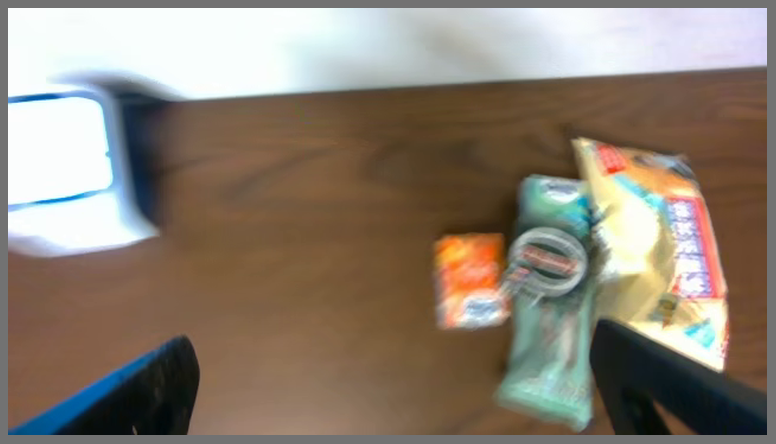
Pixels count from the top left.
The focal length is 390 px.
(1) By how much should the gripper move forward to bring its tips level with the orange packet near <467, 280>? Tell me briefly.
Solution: The orange packet near <467, 280>: 0.204 metres.
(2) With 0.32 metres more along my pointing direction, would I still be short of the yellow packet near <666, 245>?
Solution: no
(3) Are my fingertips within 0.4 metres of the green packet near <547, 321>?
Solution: yes
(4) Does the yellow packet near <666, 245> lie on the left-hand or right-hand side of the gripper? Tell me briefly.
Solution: From what I can see, right.
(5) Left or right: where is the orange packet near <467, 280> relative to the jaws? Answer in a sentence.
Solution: The answer is right.
